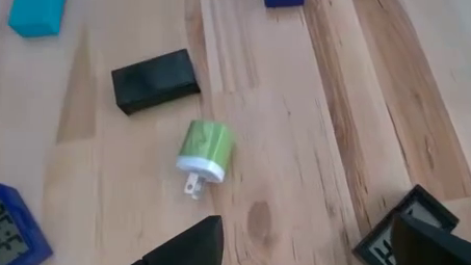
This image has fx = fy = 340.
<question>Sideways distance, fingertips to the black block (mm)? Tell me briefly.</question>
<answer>108 millimeters to the left, approximately.</answer>
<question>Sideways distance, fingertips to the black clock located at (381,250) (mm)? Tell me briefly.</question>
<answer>52 millimeters to the right, approximately.</answer>
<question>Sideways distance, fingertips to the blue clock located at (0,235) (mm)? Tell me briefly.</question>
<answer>201 millimeters to the left, approximately.</answer>
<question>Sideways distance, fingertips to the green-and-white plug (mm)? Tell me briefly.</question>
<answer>63 millimeters to the left, approximately.</answer>
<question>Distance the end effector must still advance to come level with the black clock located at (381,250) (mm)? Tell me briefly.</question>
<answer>About 84 millimeters along the axis.</answer>
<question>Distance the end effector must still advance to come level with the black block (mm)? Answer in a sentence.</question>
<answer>I'd say 171 millimeters.</answer>
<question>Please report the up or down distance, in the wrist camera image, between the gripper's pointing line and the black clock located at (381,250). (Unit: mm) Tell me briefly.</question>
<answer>Should be 67 millimeters down.</answer>
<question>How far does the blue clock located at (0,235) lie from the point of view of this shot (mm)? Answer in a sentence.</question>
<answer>The blue clock located at (0,235) sits about 224 millimeters away.</answer>
